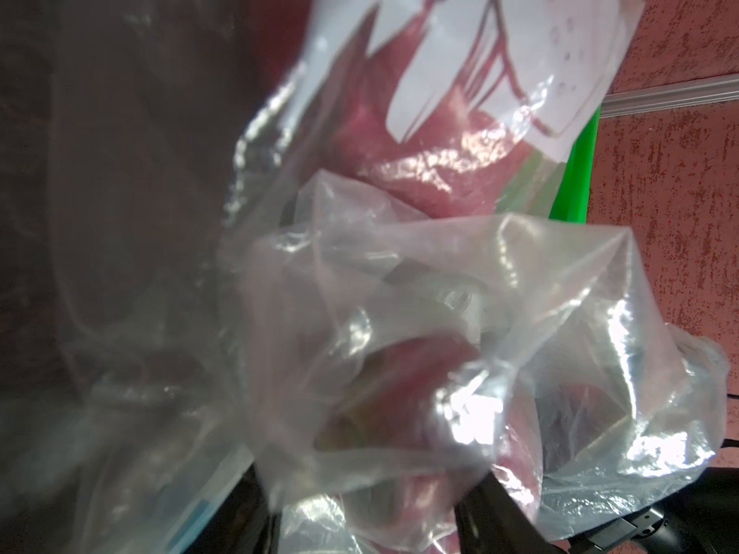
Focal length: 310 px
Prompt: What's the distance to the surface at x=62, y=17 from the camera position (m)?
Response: It's 0.062 metres away.

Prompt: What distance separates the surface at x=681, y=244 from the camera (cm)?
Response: I'd say 61.8 centimetres.

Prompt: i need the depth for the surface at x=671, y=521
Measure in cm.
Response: Approximately 22.5 centimetres.

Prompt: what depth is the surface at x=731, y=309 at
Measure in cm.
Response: 58.2 centimetres from the camera.

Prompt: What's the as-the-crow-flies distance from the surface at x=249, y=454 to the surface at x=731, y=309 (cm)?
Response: I get 85.9 centimetres.

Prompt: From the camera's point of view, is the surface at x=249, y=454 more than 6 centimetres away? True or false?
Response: true

